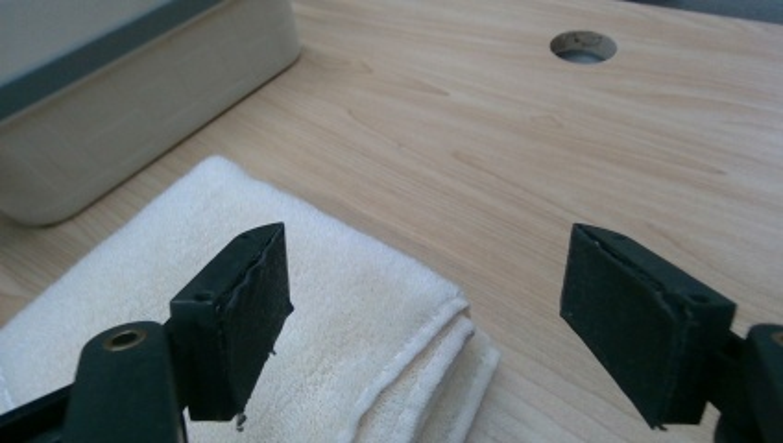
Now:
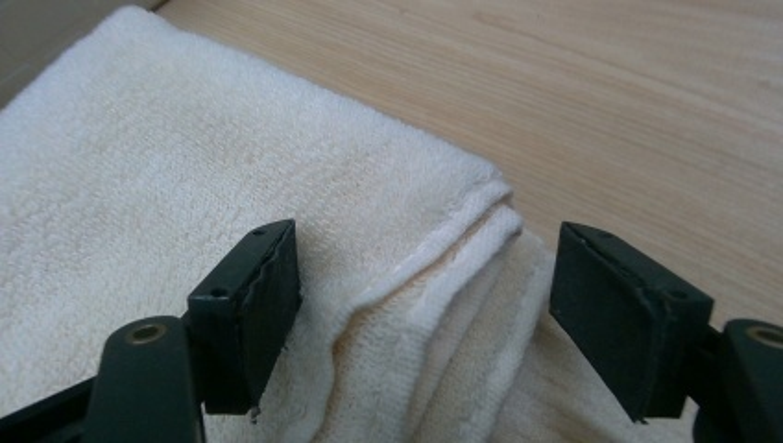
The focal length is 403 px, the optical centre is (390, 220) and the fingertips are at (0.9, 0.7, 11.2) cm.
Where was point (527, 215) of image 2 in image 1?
[484, 314]
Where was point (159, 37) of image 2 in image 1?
[240, 184]
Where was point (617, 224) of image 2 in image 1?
[545, 325]
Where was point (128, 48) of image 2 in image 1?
[219, 191]
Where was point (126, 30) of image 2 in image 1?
[217, 177]
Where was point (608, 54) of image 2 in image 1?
[547, 194]
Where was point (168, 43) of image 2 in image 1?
[247, 189]
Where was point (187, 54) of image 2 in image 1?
[259, 198]
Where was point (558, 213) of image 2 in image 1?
[506, 314]
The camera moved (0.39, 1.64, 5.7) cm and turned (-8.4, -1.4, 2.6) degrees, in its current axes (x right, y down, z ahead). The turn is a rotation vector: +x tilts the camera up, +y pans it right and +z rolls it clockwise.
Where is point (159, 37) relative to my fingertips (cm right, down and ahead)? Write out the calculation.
In image 1: (240, 184)
Lens distortion: small
Without the rotation = (240, 184) rotated by (8.4, 1.4, -2.6) degrees = (245, 131)
Parallax in y = 131 - 37 = 94 px
Pixels from centre = 131 - 220 = -89 px
Depth = (focal length * move down - pixels from centre * move ahead) / parallax = (403 * 1.64 - (-89) * 5.7) / 94 = (660.92 - (-507.3)) / 94 = 1168.22 / 94 = 12.4 cm
Right of the camera = (x - centre x) * depth / focal length = (159 - 390) * 12.4 / 403 = -7.1 cm
Down from the camera = (y - centre y) * depth / focal length = (37 - 220) * 12.4 / 403 = -5.6 cm
From the fingertips = (right, down, depth) - fingertips = (-7.1, -5.6, 12.4) - (0.9, 0.7, 11.2) = (-8.0, -6.3, 1.2) cm
Between the fingers? no
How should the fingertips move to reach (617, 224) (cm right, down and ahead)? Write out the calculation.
In image 1: (545, 325)
Lens distortion: small
Without the rotation = (545, 325) rotated by (8.4, 1.4, -2.6) degrees = (556, 257)
Parallax in x = 556 - 617 = -61 px
Pixels from centre = 556 - 390 = 166 px
Depth = (focal length * move right - pixels from centre * move ahead) / parallax = (403 * 0.39 - 166 * 5.7) / (-61) = (157.17 - 946.2) / (-61) = -789.03 / (-61) = 12.9 cm
Right of the camera = (x - centre x) * depth / focal length = (617 - 390) * 12.9 / 403 = 7.3 cm
Down from the camera = (y - centre y) * depth / focal length = (224 - 220) * 12.9 / 403 = 0.1 cm
From the fingertips = (right, down, depth) - fingertips = (7.3, 0.1, 12.9) - (0.9, 0.7, 11.2) = (6.4, -0.6, 1.7) cm
Between the fingers? no
